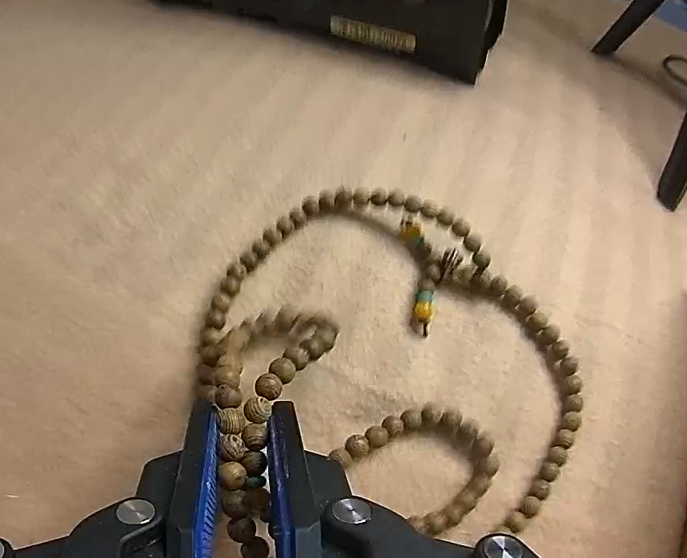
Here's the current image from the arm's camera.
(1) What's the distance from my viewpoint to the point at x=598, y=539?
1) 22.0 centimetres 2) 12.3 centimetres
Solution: 2
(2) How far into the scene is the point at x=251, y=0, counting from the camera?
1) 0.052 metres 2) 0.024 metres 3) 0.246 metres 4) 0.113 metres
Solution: 3
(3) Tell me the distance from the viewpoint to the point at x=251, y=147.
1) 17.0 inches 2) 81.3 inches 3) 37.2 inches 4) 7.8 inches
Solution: 4
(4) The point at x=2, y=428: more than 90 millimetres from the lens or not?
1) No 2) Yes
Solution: 2
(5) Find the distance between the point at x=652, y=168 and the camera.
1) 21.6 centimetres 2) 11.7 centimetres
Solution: 1
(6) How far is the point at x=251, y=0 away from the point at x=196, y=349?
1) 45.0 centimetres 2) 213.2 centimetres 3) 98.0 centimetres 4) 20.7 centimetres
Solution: 4
